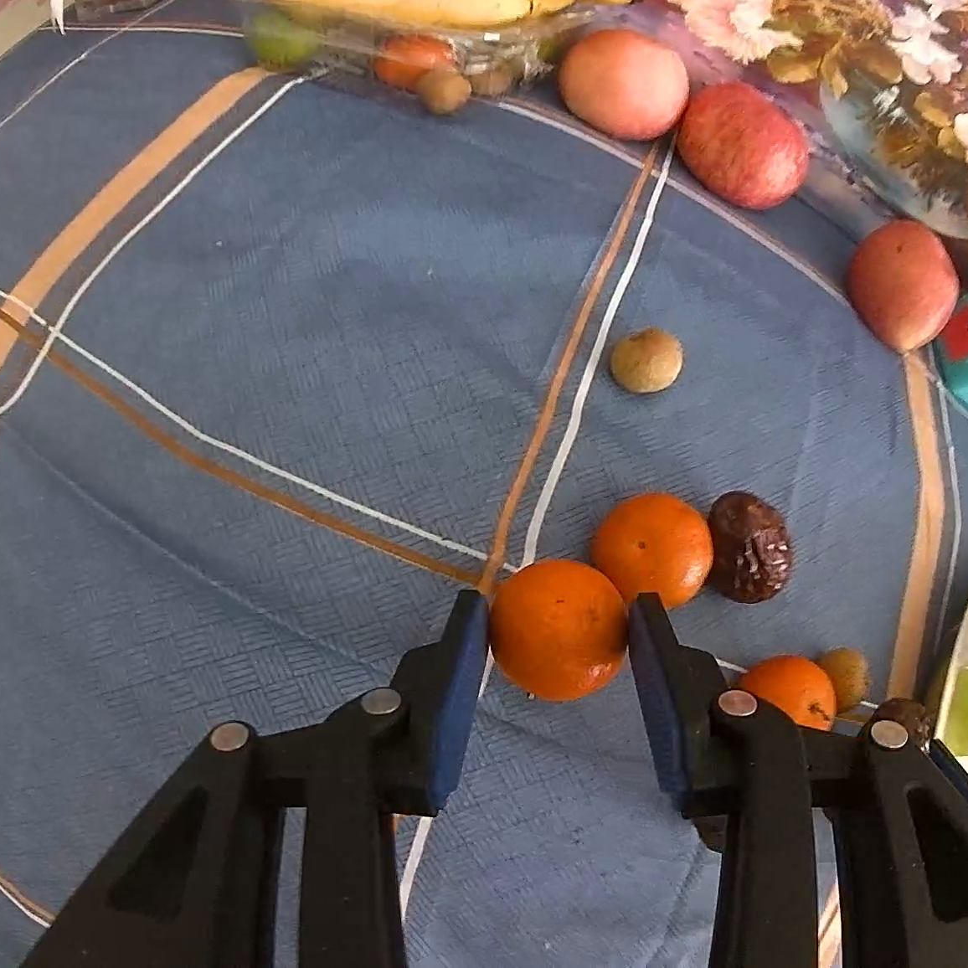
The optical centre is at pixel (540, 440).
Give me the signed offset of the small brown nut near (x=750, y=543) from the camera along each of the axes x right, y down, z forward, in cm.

[6.1, 2.3, 14.9]

